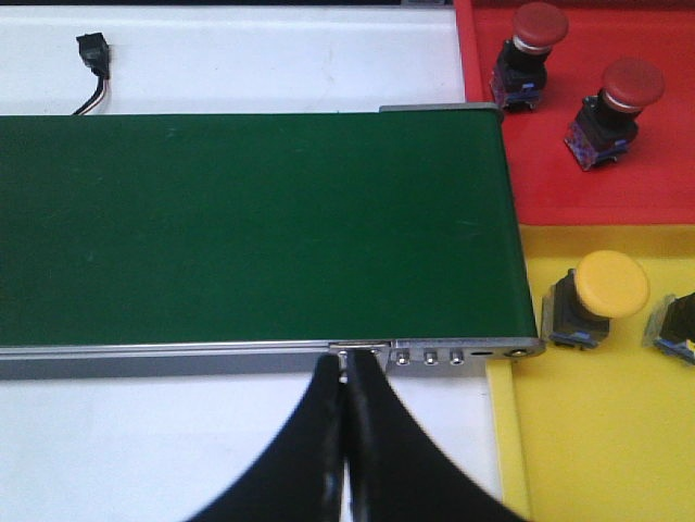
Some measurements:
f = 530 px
Relative to the camera, the yellow button seen at (610, 283) sits at a depth of 28.3 cm.
Relative to pixel (211, 456), the red tray seen at (586, 173) is further back by 8.4 cm.
The distance between the lens and pixel (234, 143) is 33.1 cm.
The distance from the camera to the yellow tray seen at (608, 435) is 32.0 cm.
In the depth comparison of pixel (560, 47) and pixel (234, 388), the closer one is pixel (234, 388).
